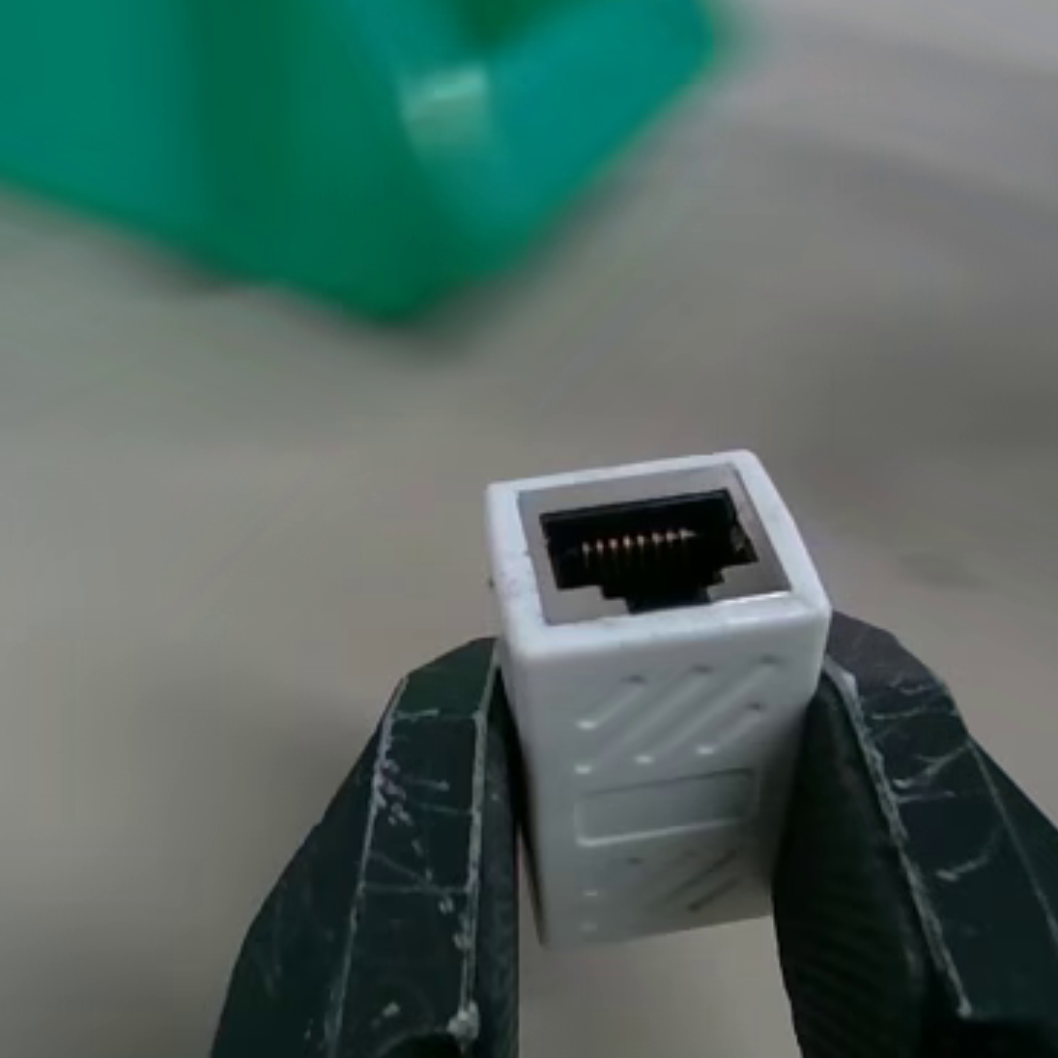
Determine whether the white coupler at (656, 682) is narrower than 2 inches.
yep
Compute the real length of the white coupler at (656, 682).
~1.4 inches
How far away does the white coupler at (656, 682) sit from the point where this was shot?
~3.0 inches
